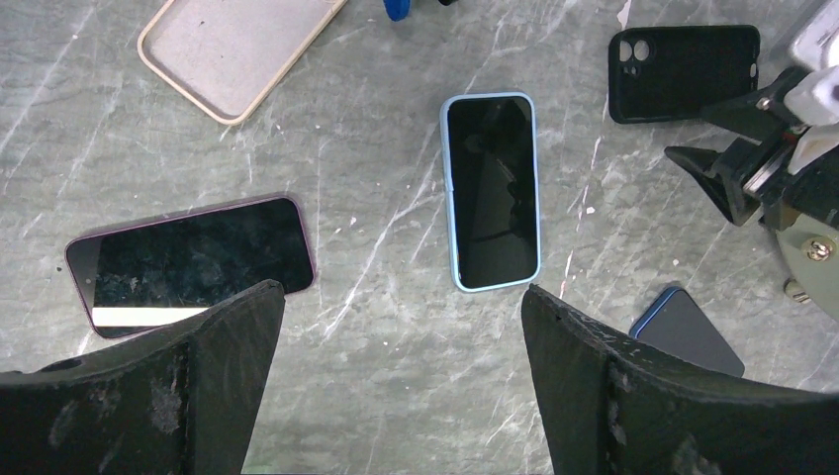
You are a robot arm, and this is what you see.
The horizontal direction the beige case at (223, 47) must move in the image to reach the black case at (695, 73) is right.
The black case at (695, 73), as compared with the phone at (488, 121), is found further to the right in the image.
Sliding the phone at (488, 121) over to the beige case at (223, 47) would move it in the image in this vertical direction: up.
